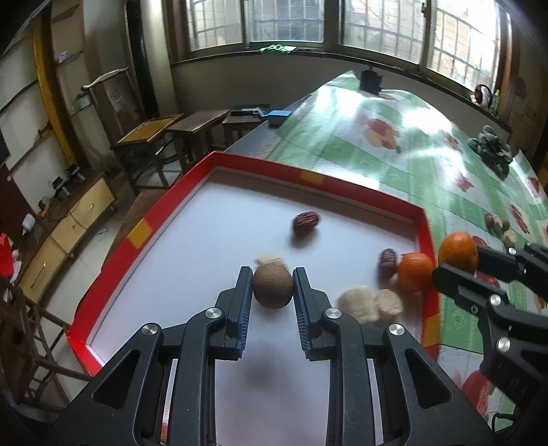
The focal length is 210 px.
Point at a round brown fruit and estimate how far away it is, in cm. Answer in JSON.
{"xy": [273, 287], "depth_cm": 10.7}
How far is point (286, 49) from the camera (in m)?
1.024
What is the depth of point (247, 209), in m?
0.217
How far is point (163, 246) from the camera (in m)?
0.185
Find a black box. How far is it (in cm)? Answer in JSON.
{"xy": [370, 81], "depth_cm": 40.1}
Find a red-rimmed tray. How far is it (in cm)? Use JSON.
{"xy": [425, 240], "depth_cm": 17.3}
